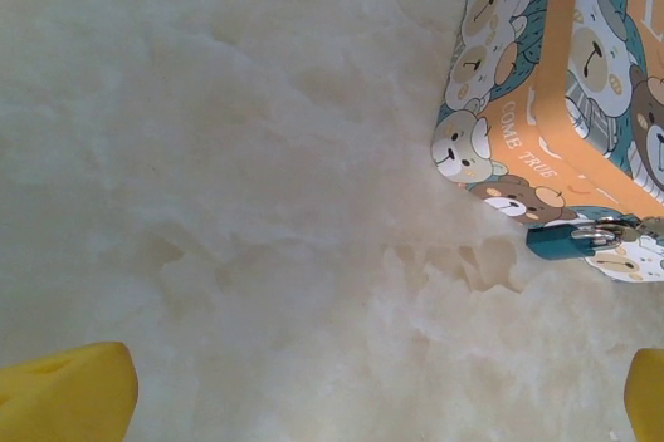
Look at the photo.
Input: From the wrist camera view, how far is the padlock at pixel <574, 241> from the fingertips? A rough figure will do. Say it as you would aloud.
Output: Seventeen centimetres
